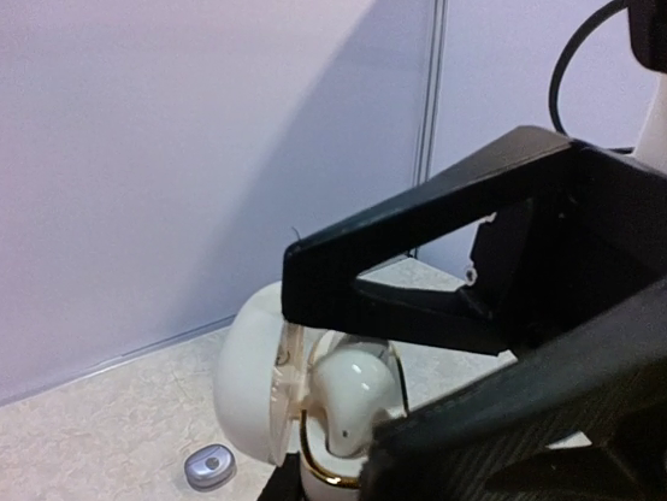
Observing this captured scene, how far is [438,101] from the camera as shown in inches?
38.19

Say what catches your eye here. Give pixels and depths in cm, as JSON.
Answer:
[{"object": "white charging case", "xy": [249, 372], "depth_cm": 7.6}, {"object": "silvery-grey bud", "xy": [210, 466], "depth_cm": 41.3}, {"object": "white earbud", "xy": [355, 390], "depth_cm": 7.6}]

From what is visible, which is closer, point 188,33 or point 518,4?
point 188,33

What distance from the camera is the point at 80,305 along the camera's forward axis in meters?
0.556

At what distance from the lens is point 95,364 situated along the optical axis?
592 millimetres

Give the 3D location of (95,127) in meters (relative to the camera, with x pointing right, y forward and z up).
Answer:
(-0.336, 0.496, 0.175)

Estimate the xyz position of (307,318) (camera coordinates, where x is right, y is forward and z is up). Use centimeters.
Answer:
(-0.6, 8.6, -1.4)

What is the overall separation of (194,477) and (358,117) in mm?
724

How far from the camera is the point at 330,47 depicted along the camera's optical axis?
72.4 cm

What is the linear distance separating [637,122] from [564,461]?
84.2cm

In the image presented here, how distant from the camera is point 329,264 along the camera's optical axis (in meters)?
0.082

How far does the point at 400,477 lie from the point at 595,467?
51 mm

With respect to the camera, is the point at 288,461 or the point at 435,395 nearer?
the point at 288,461

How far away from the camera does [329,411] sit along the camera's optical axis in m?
0.075

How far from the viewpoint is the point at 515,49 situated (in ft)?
2.560

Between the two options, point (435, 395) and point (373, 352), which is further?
point (435, 395)

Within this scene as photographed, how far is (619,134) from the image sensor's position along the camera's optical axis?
65.9 centimetres

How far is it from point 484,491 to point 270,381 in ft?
0.144
